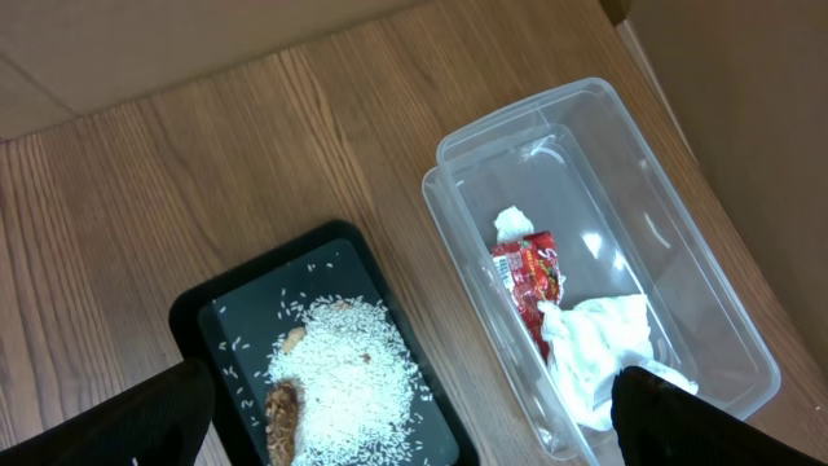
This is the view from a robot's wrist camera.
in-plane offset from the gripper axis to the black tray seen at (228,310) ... left 18.1cm, down 17.0cm
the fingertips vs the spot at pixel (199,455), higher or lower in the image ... higher
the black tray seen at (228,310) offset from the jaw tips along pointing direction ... 25.9cm
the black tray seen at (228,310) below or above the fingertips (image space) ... above
